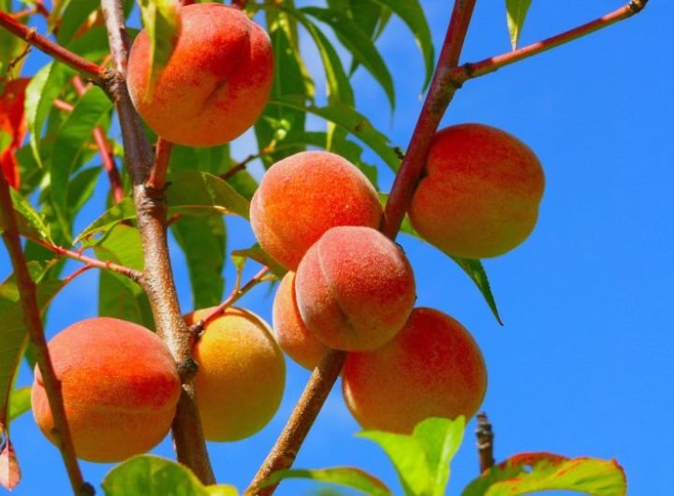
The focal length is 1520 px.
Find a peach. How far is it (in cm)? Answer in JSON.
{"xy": [109, 388], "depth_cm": 60.3}
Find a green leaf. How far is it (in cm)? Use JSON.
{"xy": [179, 202], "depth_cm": 71.8}
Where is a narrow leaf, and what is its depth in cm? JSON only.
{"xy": [73, 148], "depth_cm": 85.3}
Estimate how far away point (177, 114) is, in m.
0.606
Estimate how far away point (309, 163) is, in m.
0.606
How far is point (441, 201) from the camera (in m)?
0.589
